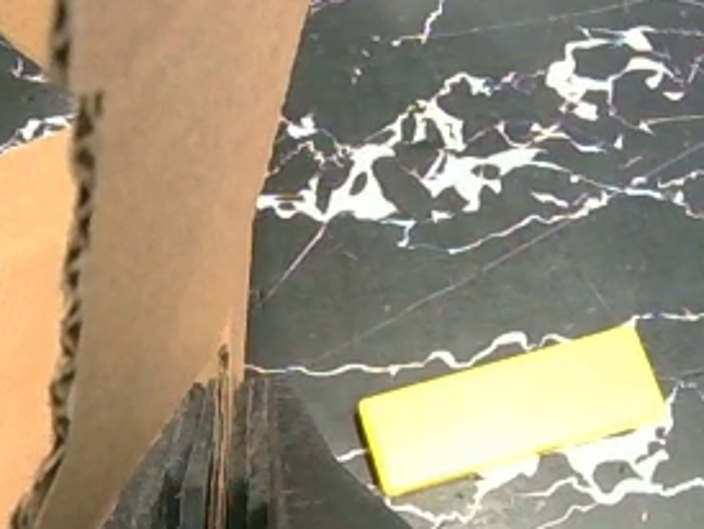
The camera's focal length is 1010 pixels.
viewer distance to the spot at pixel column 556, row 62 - 35.9 cm
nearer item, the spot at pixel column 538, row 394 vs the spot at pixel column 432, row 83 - the spot at pixel column 538, row 394
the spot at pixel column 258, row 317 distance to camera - 32.7 cm
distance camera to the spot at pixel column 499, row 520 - 30.6 cm
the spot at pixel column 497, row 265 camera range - 33.3 cm
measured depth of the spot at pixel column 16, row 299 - 32.1 cm
